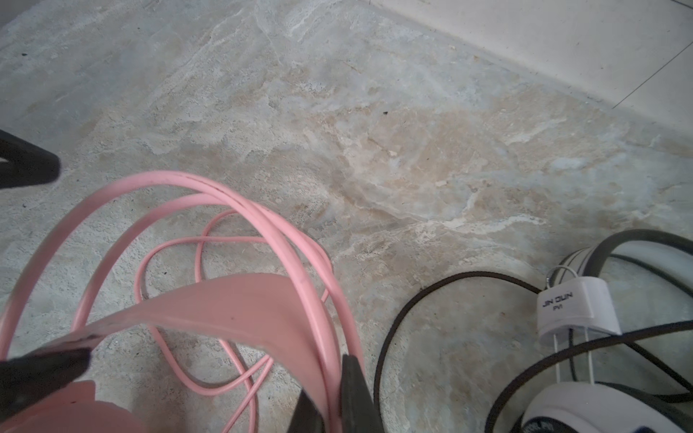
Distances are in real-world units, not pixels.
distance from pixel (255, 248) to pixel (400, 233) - 13.0 cm
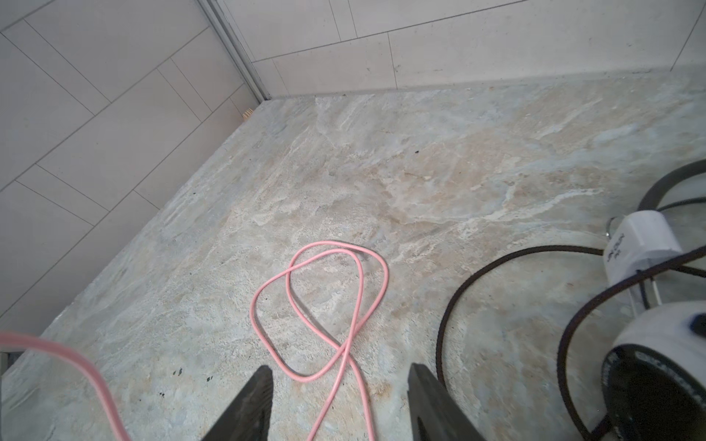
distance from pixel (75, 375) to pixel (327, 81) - 63.8 cm
